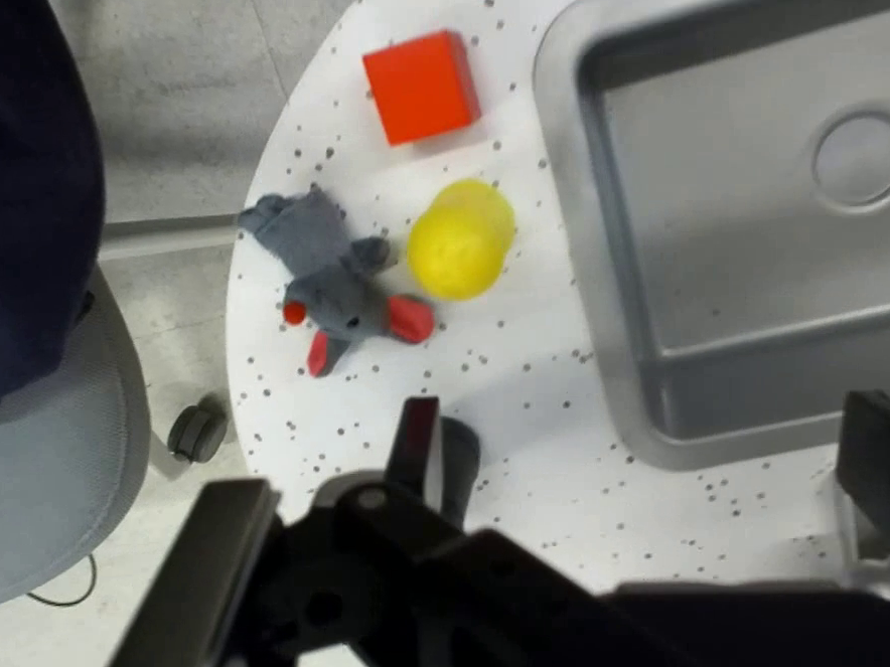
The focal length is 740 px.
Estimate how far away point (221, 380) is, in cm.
97.6
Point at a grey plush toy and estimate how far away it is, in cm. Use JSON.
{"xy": [333, 265], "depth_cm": 27.1}
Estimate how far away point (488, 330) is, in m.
0.296
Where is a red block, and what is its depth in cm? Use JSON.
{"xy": [419, 71], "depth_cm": 23.7}
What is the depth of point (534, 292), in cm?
28.9
